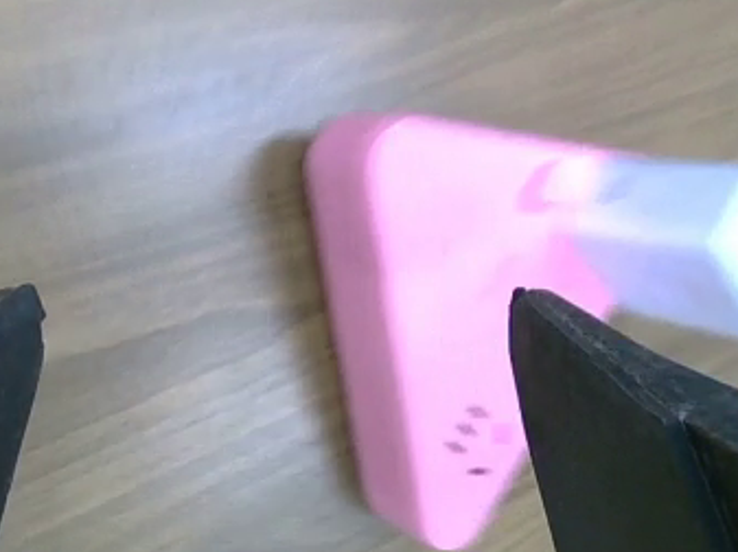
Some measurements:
the block at (x=445, y=307) distance to camera: 246mm
end effector advance needed to reach the adapter at (x=708, y=248): 56mm
the block at (x=445, y=307) L/R of the gripper: right
the adapter at (x=708, y=248) lateral offset from the jaws: right 115mm
